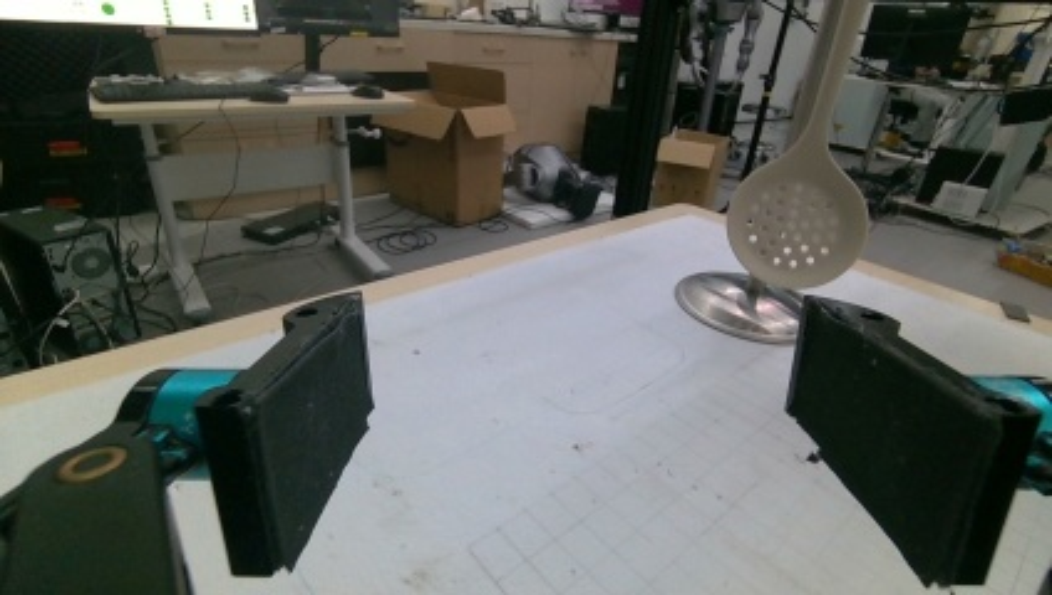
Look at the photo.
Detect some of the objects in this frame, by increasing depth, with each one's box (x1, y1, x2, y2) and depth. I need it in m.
- white desk: [0, 206, 1052, 595]; 0.370 m
- beige slotted spoon: [675, 0, 868, 342]; 0.428 m
- black computer tower: [0, 208, 141, 364]; 1.265 m
- black computer tower: [0, 312, 30, 377]; 1.299 m
- black keyboard: [89, 82, 275, 104]; 1.305 m
- white desk: [89, 94, 412, 320]; 1.682 m
- cardboard box: [372, 62, 516, 226]; 2.358 m
- cardboard box: [997, 248, 1052, 288]; 2.418 m
- cardboard box: [650, 129, 729, 211]; 2.794 m
- black computer tower: [581, 107, 628, 176]; 3.367 m
- computer monitor: [861, 2, 973, 72]; 3.496 m
- black computer tower: [672, 82, 742, 136]; 3.864 m

